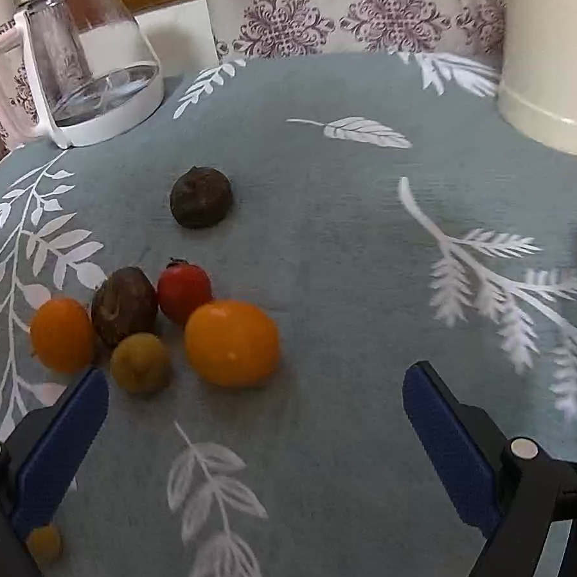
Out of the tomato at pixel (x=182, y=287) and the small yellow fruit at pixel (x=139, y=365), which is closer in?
the small yellow fruit

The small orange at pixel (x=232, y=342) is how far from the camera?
roughly 6.1 inches

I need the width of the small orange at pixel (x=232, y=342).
roughly 1.5 inches

